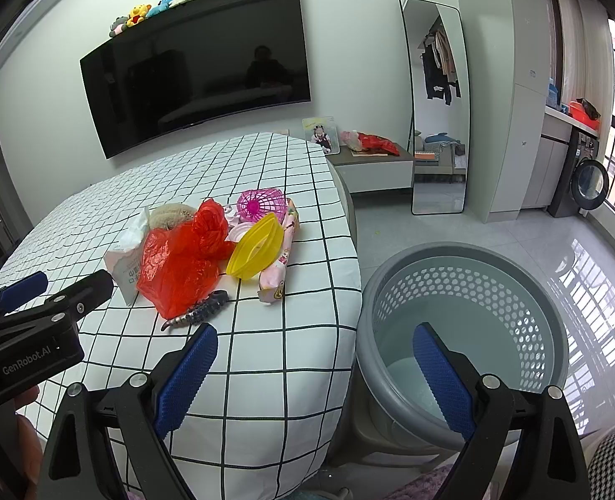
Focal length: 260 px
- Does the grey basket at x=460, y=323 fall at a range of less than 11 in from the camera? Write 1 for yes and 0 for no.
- 0
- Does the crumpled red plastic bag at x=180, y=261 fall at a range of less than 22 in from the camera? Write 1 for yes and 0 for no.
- 1
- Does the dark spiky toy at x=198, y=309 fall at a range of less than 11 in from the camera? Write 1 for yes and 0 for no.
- 1
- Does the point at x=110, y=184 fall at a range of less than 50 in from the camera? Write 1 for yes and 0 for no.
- 1
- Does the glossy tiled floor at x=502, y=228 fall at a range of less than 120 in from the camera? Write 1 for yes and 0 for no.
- 1
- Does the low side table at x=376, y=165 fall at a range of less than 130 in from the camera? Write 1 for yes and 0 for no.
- 1
